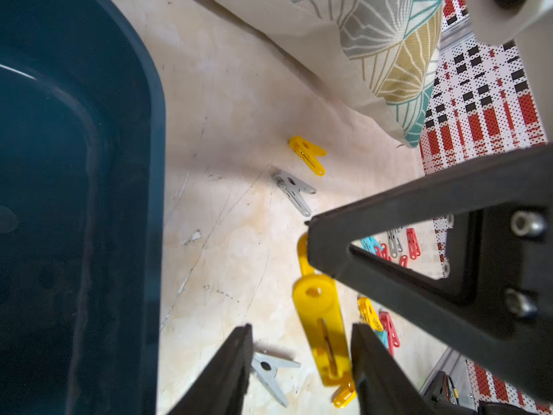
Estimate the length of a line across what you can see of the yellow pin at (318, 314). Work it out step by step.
Real size ≈ 5.8 cm
Opposite edges: (303, 235), (332, 386)
Size in pixels = √((332 − 303)² + (386 − 235)²) = 154 px
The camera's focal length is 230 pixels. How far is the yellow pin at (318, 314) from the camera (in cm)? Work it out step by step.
Distance from the camera = focal length × real size / size in pixels = 230 × 5.8 / 154 = 8.7 cm
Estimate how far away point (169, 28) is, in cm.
17.8
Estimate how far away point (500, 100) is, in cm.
58.4
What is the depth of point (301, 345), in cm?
21.7
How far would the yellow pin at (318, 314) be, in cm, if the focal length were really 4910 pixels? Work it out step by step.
Distance from the camera = focal length × real size / size in pixels = 4910 × 5.8 / 154 = 184.9 cm
